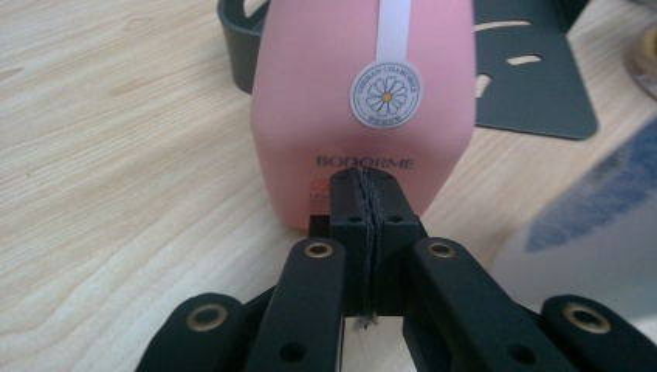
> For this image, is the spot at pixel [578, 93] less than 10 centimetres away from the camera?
No
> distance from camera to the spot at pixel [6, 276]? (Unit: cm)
14.0 centimetres
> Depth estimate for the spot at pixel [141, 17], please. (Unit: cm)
23.7 centimetres
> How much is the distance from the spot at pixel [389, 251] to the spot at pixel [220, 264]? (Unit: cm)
9.2 centimetres
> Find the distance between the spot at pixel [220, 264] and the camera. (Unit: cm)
14.6 centimetres
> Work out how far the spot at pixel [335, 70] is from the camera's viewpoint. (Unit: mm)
95 millimetres
